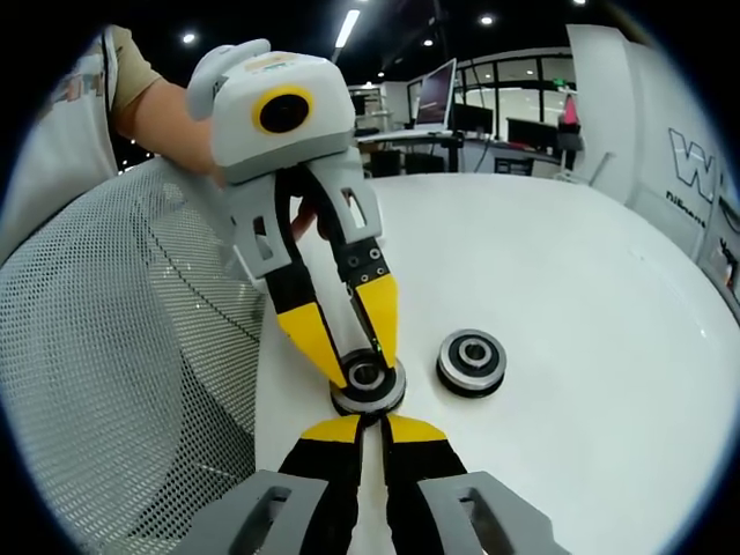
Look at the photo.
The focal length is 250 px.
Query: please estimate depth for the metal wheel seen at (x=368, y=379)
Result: Maybe 5.0 in.
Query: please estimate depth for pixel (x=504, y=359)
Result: Maybe 4.9 in.
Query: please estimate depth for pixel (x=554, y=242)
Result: Maybe 10.6 in.
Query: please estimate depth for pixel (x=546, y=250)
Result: Maybe 9.9 in.
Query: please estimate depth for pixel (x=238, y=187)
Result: Maybe 4.1 in.
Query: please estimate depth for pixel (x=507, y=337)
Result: Maybe 6.3 in.
